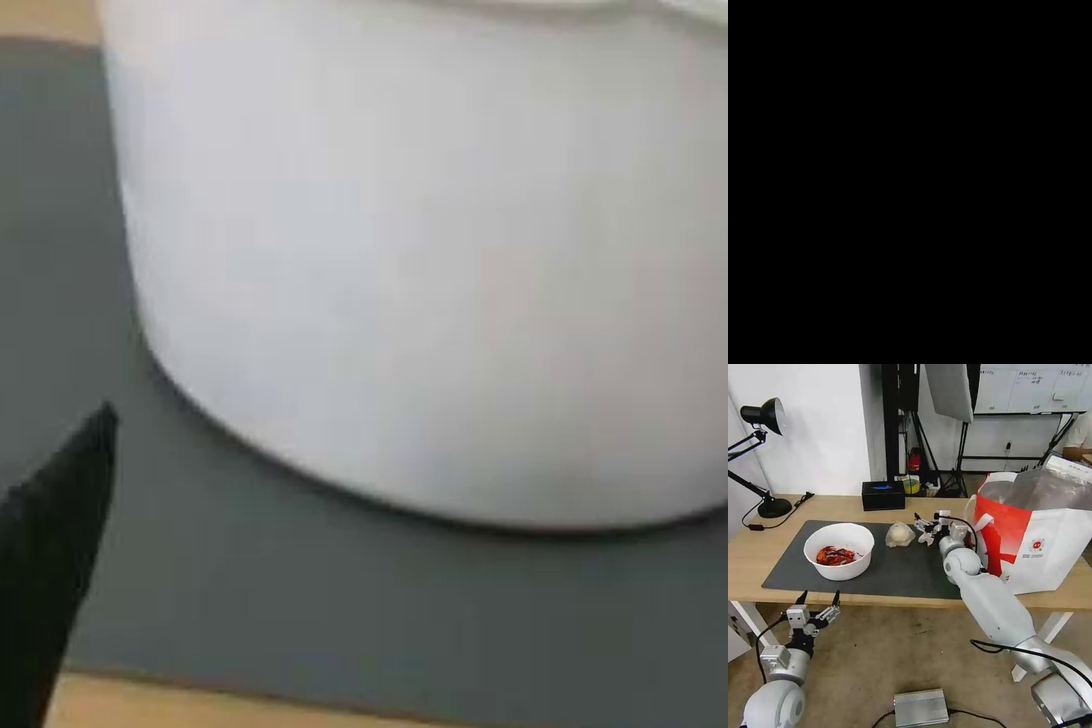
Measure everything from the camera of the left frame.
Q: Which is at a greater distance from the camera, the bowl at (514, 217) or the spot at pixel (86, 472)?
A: the bowl at (514, 217)
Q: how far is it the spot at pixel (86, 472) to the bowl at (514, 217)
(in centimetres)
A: 9.6 cm
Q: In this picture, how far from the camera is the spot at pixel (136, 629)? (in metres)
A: 0.190 m
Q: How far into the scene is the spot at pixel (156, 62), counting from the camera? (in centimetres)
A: 20.9 cm
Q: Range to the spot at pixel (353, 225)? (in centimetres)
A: 19.7 cm
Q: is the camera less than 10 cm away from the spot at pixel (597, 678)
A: no
